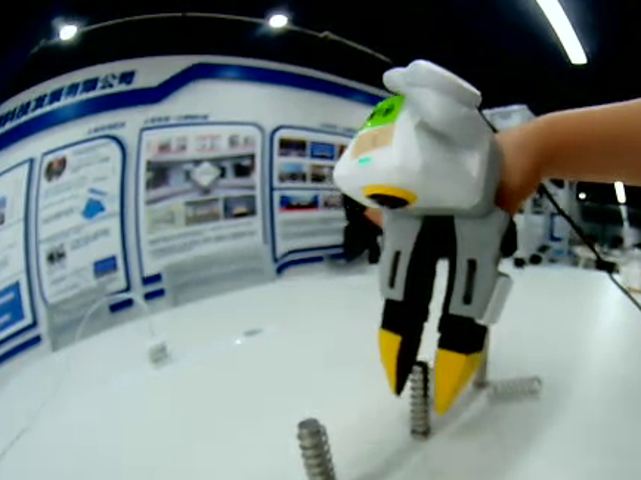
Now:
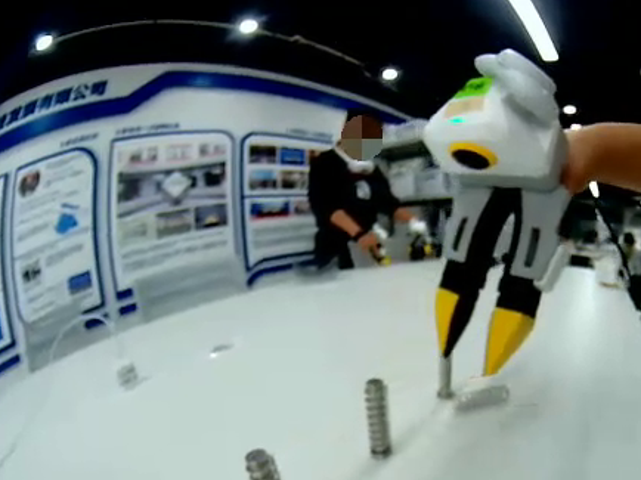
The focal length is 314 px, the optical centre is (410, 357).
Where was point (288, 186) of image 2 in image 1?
[318, 180]
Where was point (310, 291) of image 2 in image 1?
[338, 283]
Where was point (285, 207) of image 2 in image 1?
[315, 200]
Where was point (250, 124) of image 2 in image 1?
[280, 118]
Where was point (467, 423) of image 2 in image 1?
[499, 413]
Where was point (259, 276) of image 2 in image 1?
[287, 267]
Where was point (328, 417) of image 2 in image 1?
[361, 403]
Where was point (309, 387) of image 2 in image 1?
[341, 374]
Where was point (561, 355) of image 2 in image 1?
[587, 355]
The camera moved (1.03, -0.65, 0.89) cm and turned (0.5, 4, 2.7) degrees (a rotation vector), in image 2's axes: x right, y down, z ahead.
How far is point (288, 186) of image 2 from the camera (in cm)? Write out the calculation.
Same point in image 1: (318, 180)
Lens distortion: too large to triangulate
Depth by eye ~ 208.0 cm
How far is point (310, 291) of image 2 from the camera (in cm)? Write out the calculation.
Same point in image 1: (338, 283)
Lens distortion: small
Without the rotation = (338, 283) rotated by (-0.5, -4, -2.7) degrees = (311, 289)
Parallax in y = 289 - 291 = -2 px, too small to triangulate
Depth by eye ~ 88.5 cm
